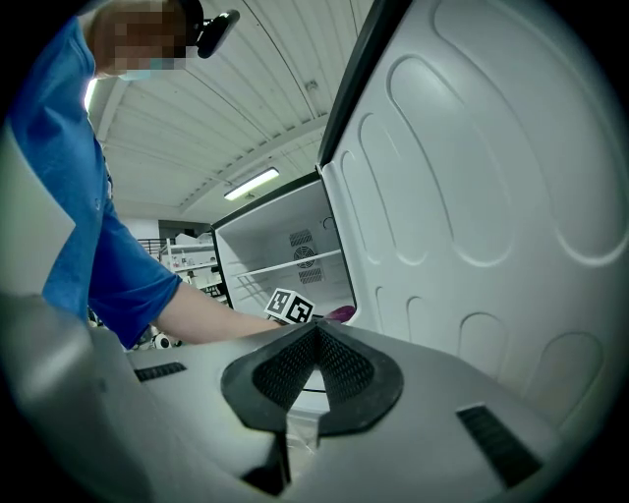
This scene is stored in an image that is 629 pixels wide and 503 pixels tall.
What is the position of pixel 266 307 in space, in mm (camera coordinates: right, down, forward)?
(-117, 137, 321)

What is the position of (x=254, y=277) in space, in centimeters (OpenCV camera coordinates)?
(-23.1, 10.4, 51.3)

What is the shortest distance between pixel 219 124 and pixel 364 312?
2.34m

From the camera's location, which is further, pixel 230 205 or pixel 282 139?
pixel 230 205

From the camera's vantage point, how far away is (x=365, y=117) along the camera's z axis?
4.40 inches

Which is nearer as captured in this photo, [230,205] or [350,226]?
[350,226]

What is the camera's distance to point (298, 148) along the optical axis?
2265 mm

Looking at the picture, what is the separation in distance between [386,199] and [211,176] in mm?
3087

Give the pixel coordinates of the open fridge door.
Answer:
[491, 177]

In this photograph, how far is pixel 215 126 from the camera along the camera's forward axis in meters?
1.30

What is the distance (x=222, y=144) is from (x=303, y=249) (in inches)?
88.88

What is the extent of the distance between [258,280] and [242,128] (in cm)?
209.8

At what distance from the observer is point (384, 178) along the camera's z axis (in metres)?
0.12

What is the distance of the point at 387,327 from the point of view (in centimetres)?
17.7

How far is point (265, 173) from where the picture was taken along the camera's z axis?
7.120 feet

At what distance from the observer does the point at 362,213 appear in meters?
0.18

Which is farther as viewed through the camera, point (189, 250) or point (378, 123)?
point (189, 250)

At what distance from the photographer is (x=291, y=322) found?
28.5 cm
